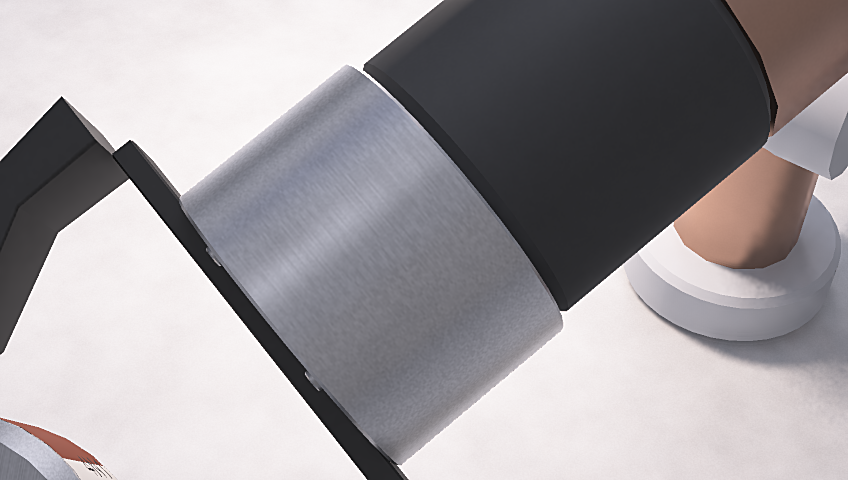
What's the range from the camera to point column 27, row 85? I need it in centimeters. 84.0 cm
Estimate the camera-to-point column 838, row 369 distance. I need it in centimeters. 67.8 cm
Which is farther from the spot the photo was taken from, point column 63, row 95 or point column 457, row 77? point column 63, row 95
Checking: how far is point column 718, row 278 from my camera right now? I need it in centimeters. 67.6 cm
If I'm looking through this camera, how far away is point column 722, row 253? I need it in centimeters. 67.7 cm
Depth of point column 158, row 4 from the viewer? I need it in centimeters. 90.7 cm
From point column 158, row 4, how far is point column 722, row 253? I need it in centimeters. 46.0 cm
